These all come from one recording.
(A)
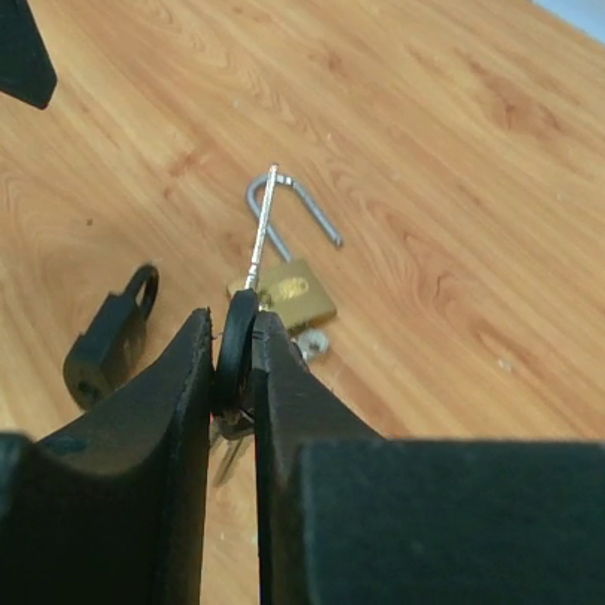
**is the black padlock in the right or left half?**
left

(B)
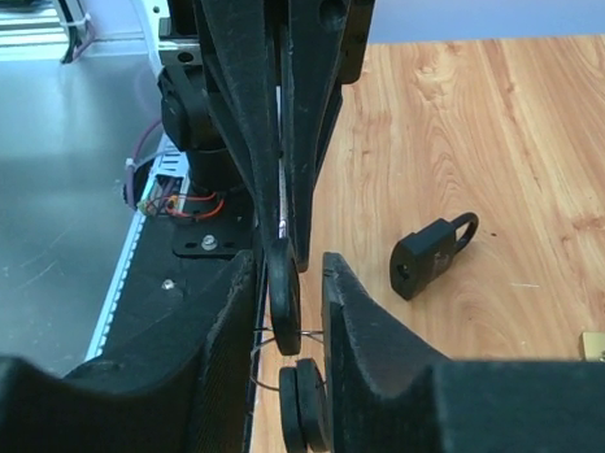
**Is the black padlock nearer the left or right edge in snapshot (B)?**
right

